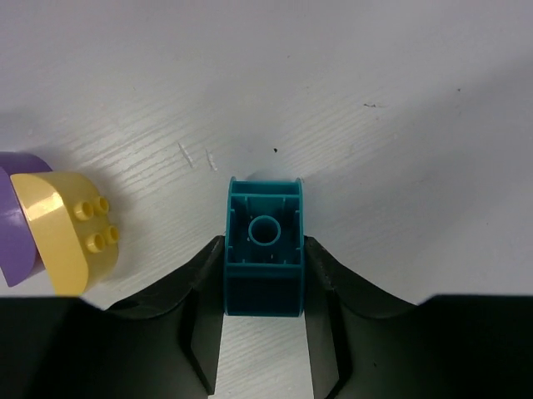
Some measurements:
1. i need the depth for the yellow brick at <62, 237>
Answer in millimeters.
142 millimeters
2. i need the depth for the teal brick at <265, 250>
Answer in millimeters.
133 millimeters
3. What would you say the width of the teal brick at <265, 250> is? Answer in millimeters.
31 millimeters
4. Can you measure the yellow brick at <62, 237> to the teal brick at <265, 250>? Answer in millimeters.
89 millimeters
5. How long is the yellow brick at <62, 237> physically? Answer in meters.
0.055 meters
